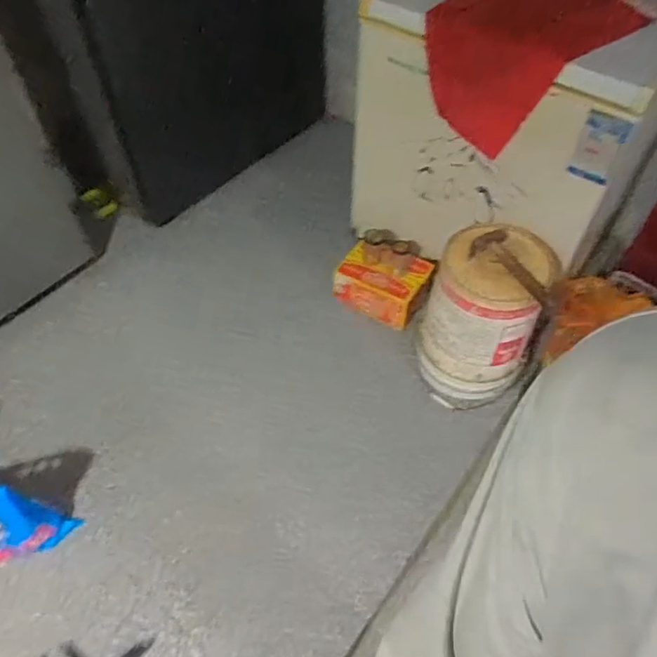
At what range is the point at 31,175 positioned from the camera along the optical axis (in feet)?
5.703

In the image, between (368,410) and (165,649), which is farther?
(368,410)

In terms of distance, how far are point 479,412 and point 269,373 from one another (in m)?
0.617

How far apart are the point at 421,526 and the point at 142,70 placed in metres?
1.516

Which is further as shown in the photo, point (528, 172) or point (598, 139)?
point (528, 172)

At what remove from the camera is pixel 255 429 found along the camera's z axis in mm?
1545

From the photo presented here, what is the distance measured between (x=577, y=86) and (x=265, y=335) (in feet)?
3.402

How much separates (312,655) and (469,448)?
0.643m

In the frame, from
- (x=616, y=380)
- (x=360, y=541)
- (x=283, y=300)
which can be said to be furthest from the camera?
(x=283, y=300)

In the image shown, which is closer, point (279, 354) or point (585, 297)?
point (585, 297)

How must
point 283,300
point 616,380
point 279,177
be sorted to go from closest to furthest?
point 616,380
point 283,300
point 279,177

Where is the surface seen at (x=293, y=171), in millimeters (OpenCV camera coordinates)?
(-124, -548, 1934)

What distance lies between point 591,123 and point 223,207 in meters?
1.193

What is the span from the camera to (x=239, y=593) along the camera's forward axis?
1.320 metres

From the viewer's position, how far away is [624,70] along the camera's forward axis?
1275mm

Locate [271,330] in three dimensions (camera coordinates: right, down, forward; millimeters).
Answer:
(-176, 8, 1701)

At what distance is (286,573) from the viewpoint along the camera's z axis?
1.346 m

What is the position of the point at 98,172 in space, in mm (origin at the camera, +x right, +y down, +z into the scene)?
(-852, -579, 2052)

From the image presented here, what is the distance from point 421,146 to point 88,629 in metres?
1.474

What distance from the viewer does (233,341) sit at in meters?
1.687

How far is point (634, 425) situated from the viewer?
0.748ft

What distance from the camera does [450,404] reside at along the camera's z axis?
5.239 ft

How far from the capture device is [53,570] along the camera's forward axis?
130.9 cm
